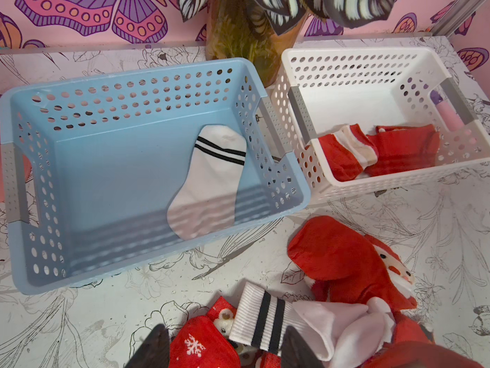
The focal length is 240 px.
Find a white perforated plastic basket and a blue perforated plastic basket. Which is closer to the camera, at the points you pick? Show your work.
White perforated plastic basket: at (373, 55), depth ≈ 38.9 cm
Blue perforated plastic basket: at (120, 80), depth ≈ 28.5 cm
Compare the depths: 28.5 < 38.9
Closer to the camera: blue perforated plastic basket
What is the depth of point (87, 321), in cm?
26.6
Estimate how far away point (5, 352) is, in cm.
24.5
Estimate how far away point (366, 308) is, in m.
0.277
